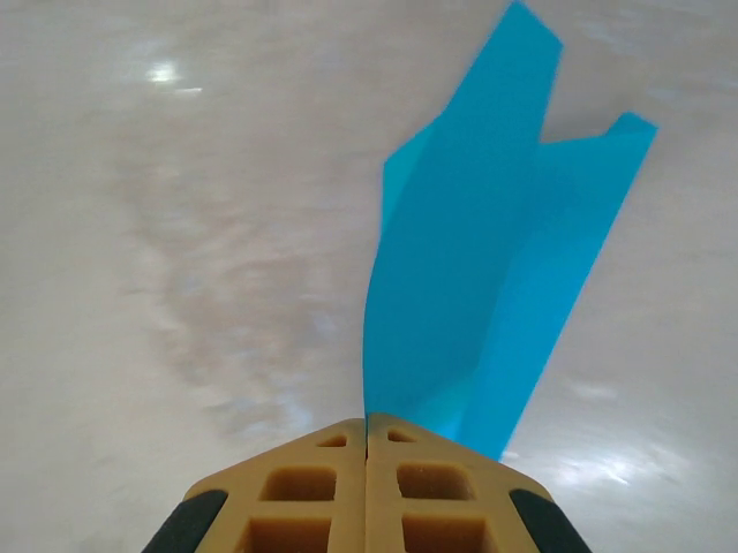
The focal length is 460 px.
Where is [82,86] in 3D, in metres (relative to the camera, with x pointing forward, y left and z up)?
(0.197, 0.124, 0.082)

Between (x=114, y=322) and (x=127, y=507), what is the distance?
9.8 centimetres

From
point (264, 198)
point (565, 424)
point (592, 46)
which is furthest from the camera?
point (264, 198)

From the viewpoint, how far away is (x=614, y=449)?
156 millimetres

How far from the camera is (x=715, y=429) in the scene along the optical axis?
0.145m

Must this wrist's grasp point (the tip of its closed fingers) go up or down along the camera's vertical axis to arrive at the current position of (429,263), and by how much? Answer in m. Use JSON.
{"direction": "up", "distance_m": 0.038}

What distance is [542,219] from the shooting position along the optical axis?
150mm

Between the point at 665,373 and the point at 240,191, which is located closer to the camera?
the point at 665,373

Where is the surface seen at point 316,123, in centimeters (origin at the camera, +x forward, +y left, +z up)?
(16.9, 1.8, 5.6)

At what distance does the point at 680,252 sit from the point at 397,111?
0.103 meters

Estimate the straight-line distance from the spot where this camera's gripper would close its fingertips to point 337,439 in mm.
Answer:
14

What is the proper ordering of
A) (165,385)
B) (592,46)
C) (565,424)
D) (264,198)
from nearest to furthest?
(592,46)
(565,424)
(264,198)
(165,385)

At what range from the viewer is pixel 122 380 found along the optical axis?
0.217 m

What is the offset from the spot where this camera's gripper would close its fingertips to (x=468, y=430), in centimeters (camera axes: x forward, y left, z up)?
(7.2, -3.7, -2.3)

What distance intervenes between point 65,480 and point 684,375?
0.291m

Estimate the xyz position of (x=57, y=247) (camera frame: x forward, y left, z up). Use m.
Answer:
(0.216, 0.148, 0.013)

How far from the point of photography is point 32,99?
0.677 feet

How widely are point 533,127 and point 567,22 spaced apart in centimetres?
3.2

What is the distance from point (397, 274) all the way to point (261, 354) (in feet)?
0.235

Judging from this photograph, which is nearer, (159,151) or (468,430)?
(468,430)

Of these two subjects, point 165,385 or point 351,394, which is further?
point 165,385

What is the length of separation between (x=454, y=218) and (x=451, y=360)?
50 millimetres

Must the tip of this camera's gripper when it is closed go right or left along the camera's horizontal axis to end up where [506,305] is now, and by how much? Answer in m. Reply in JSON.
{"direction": "right", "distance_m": 0.048}

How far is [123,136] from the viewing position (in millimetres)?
195

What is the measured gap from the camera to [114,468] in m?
0.228

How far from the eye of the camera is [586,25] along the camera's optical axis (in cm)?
13.8

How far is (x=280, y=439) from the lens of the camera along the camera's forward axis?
196mm
